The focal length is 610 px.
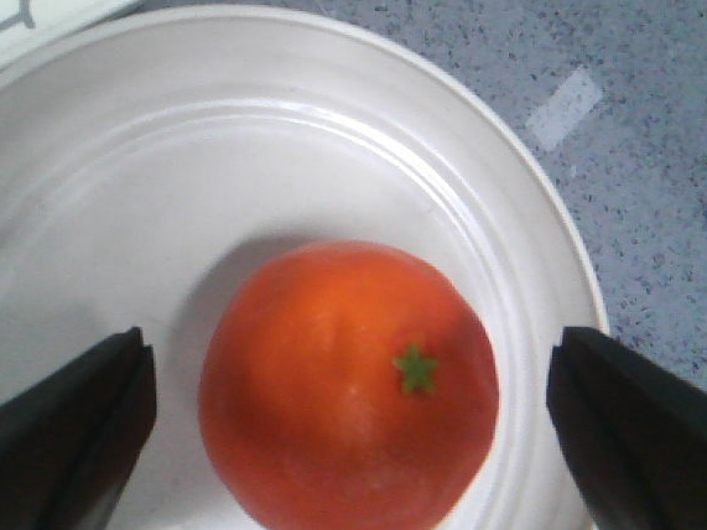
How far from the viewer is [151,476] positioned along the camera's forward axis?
15.9 cm

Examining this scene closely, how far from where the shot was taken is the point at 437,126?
184 millimetres

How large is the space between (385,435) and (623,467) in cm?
4.8

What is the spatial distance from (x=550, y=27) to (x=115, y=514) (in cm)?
21.8

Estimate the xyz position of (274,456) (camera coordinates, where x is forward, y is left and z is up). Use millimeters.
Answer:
(123, 16, -38)

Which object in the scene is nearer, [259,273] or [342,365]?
[342,365]

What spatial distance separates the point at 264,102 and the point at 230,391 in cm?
8.4

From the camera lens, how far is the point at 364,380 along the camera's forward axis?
12.4 centimetres

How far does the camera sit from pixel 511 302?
0.659 ft

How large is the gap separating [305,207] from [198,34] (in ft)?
0.188

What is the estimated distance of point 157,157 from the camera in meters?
0.167

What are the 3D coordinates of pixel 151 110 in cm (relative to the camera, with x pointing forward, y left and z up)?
(16.3, 5.5, 4.2)

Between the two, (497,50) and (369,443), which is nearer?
(369,443)

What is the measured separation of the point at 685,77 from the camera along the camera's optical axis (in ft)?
0.841

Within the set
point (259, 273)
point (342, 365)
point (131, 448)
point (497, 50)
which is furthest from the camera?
point (497, 50)

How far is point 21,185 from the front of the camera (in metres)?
0.151

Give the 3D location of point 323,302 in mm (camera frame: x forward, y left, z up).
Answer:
(129, 6, -8)

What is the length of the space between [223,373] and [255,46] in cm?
8.5

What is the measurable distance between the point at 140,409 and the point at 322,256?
5.2 centimetres

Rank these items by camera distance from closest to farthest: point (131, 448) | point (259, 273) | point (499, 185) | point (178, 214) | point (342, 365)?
point (131, 448) → point (342, 365) → point (259, 273) → point (178, 214) → point (499, 185)

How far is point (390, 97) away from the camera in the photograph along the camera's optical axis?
17.8cm

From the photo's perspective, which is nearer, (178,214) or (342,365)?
(342,365)

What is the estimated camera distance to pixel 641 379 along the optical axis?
0.276ft
